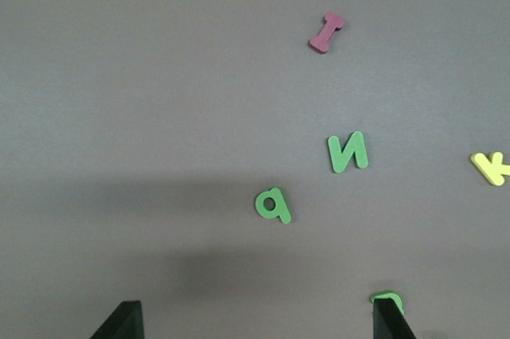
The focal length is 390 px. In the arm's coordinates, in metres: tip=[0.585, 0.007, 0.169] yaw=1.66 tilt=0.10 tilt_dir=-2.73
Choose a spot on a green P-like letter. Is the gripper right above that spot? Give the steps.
Green P-like letter: pixel (279, 211)
Going straight down, the gripper lands at: (277, 228)
Error right in the image ≈ 0.002 m
Error up in the image ≈ 0.015 m
Image right, in the arm's axes = (cos(yaw), sin(yaw)) = (cos(1.66), sin(1.66)) = (-0.089, 0.996)
Image up, in the arm's axes = (-sin(yaw), cos(yaw)) = (-0.996, -0.089)
Move = error right × image right + error up × image up = 0.002 × (-0.089, 0.996) + 0.015 × (-0.996, -0.089) = (-0.015, 0.001) m
Target = tip + move = (0.585, 0.007) + (-0.015, 0.001) = (0.570, 0.008) m
Length of the move = √((-0.015)² + 0.001²) = 0.015 m
Lined up (within 0.02 m)? 0.015 < 0.02, so yes
